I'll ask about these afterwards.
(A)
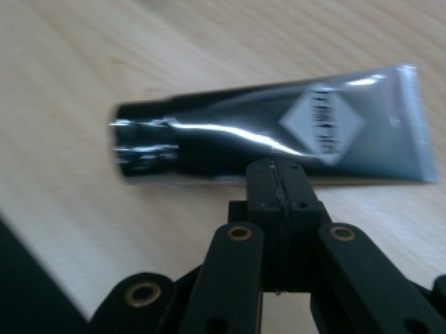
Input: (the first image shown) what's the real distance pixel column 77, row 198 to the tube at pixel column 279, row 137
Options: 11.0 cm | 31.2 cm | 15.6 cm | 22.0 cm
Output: 11.0 cm
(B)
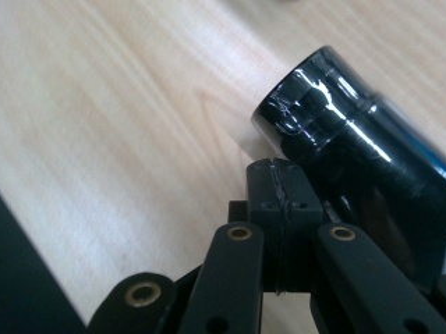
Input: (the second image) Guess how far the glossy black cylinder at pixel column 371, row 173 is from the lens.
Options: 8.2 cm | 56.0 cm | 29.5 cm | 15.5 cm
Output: 8.2 cm
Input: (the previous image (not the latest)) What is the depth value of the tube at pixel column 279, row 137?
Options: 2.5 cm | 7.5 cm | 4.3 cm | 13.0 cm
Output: 13.0 cm
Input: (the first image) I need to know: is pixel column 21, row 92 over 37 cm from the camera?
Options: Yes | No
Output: No
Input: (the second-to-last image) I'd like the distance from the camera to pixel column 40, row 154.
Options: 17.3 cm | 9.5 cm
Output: 17.3 cm
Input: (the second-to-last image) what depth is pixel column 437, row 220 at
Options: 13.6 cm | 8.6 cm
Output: 13.6 cm
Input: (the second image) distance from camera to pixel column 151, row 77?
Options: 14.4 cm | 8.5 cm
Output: 14.4 cm
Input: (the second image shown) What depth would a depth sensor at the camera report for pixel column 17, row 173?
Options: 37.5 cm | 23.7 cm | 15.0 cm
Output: 15.0 cm
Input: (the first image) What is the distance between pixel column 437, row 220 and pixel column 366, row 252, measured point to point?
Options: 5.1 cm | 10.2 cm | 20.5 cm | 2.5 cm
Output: 10.2 cm
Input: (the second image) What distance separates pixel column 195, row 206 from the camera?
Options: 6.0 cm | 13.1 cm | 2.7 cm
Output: 13.1 cm
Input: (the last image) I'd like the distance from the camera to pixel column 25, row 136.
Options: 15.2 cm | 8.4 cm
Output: 15.2 cm
